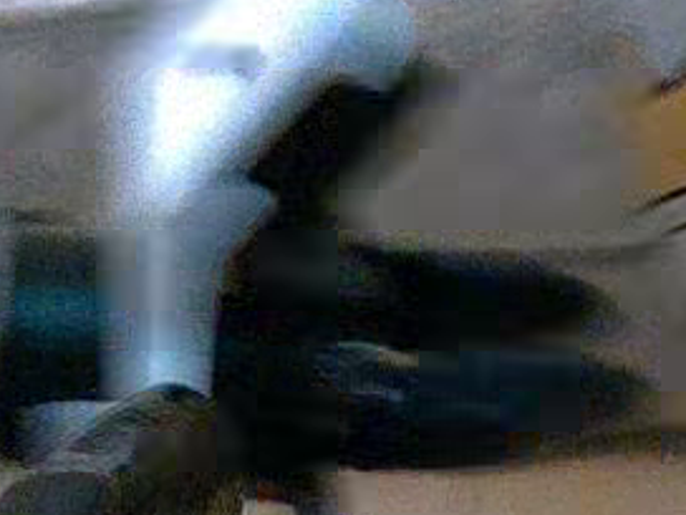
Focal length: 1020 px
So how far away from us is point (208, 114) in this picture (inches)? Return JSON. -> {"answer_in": 6.7}
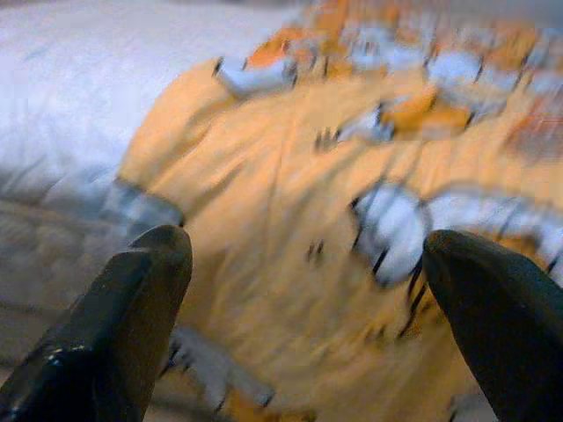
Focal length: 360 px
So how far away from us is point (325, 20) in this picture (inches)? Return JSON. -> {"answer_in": 41.5}
